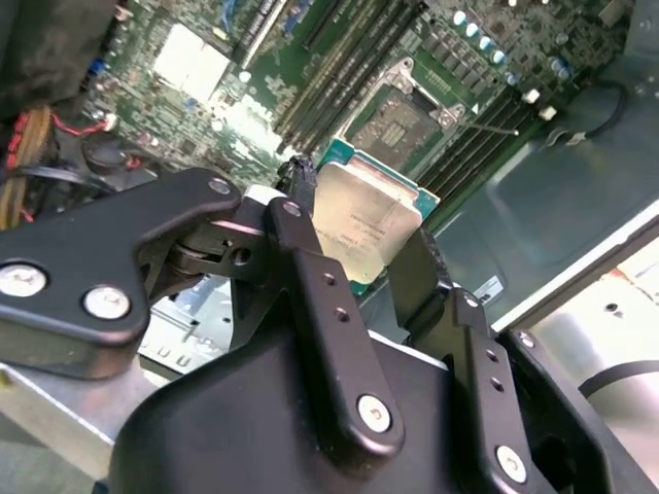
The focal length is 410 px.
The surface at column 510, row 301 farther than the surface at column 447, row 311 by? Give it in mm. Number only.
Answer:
136
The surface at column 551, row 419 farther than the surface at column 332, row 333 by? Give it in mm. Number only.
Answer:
23
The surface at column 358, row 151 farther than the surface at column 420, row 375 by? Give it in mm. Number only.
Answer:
54
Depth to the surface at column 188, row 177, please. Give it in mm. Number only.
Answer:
103
